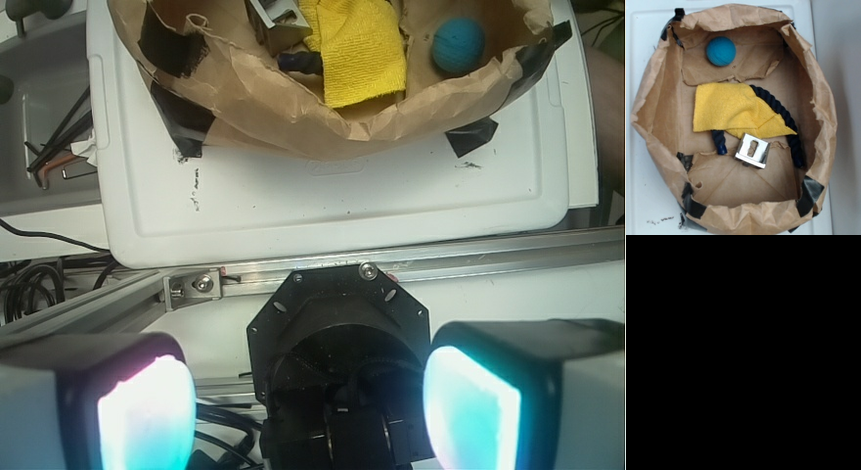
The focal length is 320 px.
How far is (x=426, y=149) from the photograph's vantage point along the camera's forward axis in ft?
0.91
